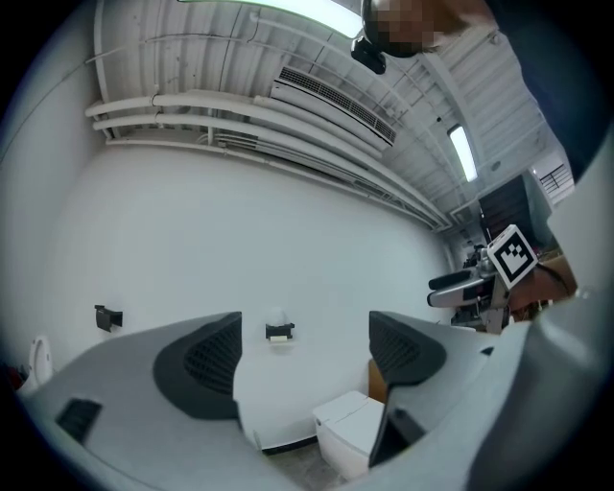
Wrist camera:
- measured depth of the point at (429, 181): 186.3 centimetres
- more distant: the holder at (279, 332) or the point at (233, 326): the holder at (279, 332)
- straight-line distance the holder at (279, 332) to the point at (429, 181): 285.0 centimetres
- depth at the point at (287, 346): 80.8 centimetres
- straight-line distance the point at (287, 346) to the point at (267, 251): 65.7 centimetres
